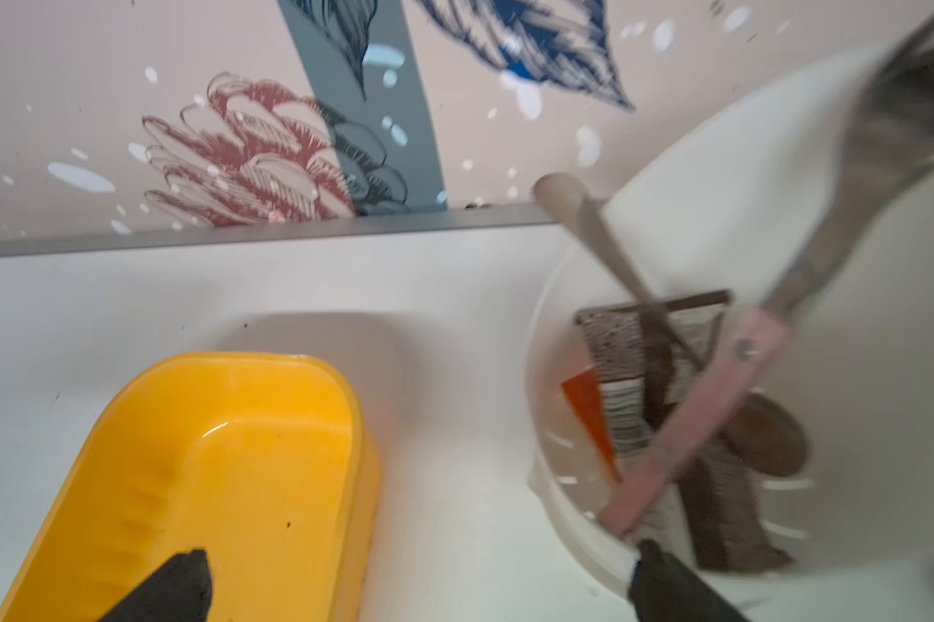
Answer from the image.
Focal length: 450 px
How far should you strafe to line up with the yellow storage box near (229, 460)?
Estimate: 4.8 inches left.
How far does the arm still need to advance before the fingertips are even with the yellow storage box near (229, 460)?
6.3 inches in the pointing direction.
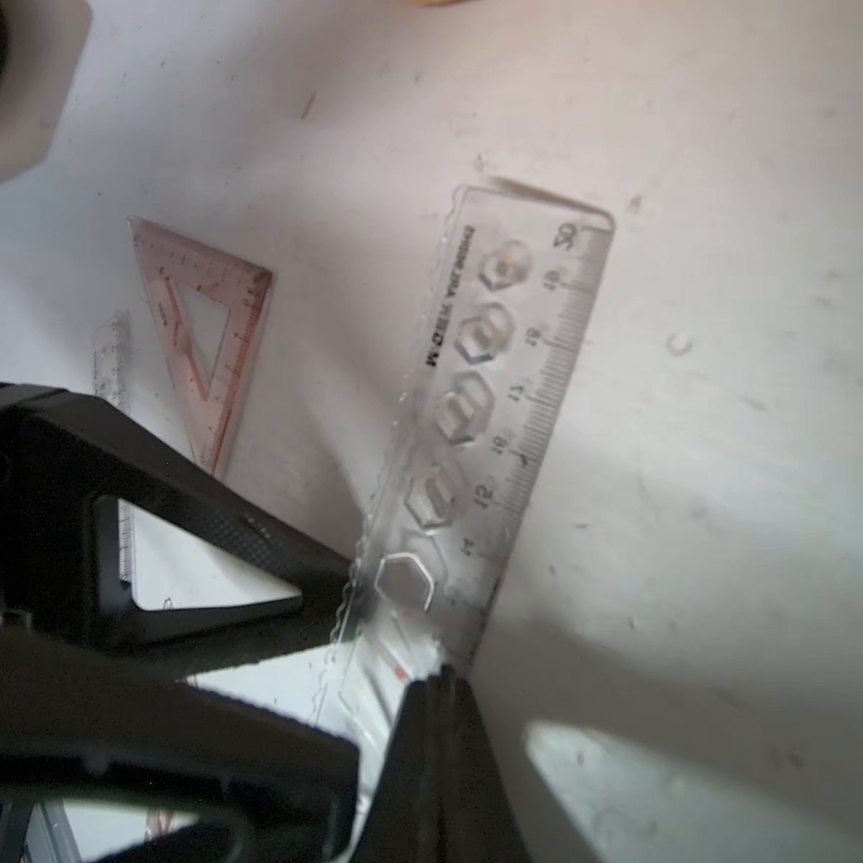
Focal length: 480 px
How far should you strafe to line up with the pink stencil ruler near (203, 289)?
Estimate: 3.1 inches left.
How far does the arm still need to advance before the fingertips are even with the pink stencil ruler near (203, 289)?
4.1 inches in the pointing direction.
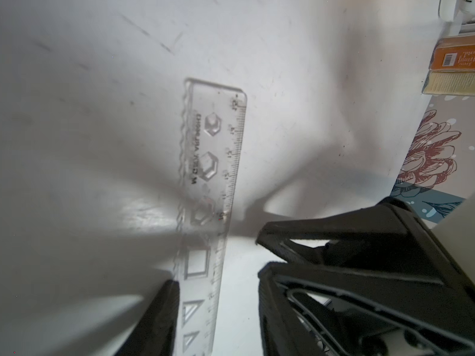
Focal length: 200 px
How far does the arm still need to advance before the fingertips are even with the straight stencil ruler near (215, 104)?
0.8 inches in the pointing direction.
